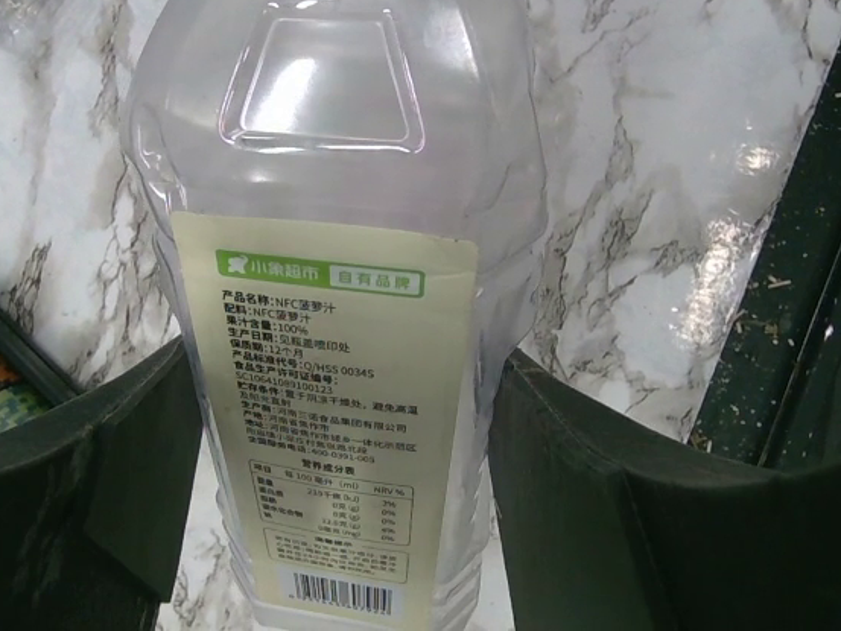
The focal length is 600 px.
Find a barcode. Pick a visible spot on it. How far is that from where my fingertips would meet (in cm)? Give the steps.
Where the fingertips would meet: pixel (346, 348), depth: about 14.9 cm
Barcode: pixel (329, 592), depth: about 15.6 cm
Ahead = object depth - fingertip depth = 15.6 - 14.9 = 0.7 cm
Right of the fingertips: about -0.5 cm
Down from the fingertips: about 6.5 cm
Total distance = sqrt(ahead^2 + right^2 + down^2) = sqrt(0.7^2 + (-0.5)^2 + 6.5^2) = 6.6 cm
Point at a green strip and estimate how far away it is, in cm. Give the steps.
Location: (254, 266)
Opposite edges: (218, 263), (425, 285)
Apparent size = sqrt((425 - 218)^2 + (285 - 263)^2) = 208 px
Real size: about 3.5 cm
Depth = focal length * real size / apparent size = 600 * 3.5 / 208 = 10.1 cm
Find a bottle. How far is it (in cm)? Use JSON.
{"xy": [332, 140], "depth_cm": 8.9}
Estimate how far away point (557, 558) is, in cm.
8.3
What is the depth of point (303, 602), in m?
0.161
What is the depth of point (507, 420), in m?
0.112
